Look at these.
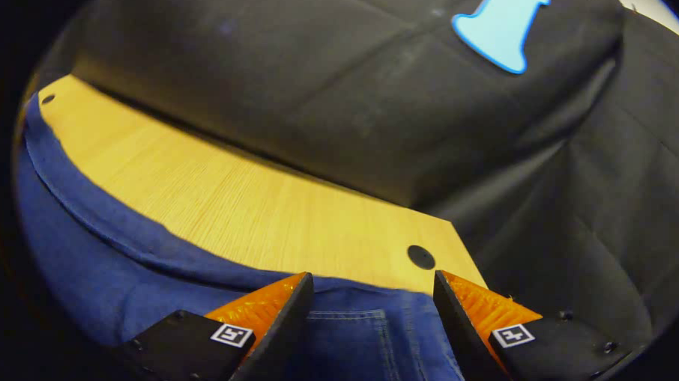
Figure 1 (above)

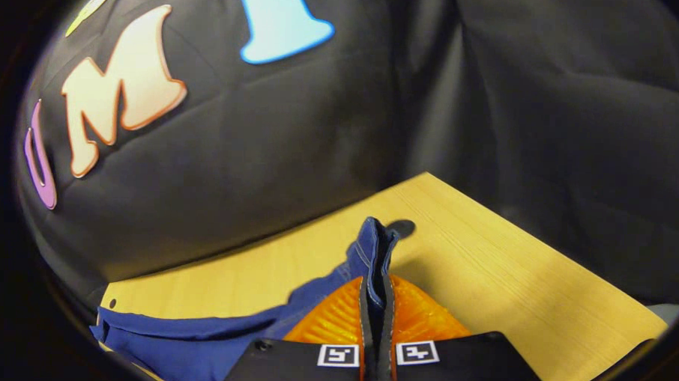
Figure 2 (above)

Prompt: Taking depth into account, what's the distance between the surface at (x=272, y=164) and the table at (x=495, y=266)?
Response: about 41.3 centimeters

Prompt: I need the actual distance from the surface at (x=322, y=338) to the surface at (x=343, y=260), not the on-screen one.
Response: about 29.4 centimeters

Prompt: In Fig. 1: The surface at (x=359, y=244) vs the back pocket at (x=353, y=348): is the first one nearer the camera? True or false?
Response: false

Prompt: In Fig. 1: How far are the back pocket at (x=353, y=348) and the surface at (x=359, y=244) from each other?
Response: about 18.0 centimeters

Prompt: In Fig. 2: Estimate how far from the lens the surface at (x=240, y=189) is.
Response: about 43.6 centimeters

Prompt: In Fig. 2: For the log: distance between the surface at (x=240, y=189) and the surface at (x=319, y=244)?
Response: about 19.2 centimeters

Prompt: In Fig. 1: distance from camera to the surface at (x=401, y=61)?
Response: about 29.6 centimeters

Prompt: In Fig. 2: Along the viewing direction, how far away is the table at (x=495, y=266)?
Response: about 24.8 centimeters

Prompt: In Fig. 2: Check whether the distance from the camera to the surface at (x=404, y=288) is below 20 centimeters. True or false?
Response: true

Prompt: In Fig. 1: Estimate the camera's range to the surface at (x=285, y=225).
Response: about 29.9 centimeters

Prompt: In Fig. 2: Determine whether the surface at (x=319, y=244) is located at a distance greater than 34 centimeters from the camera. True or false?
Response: true

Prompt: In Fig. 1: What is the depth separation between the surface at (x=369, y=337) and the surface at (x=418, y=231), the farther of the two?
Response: about 26.1 centimeters

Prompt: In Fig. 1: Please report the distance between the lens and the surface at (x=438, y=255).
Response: about 40.1 centimeters

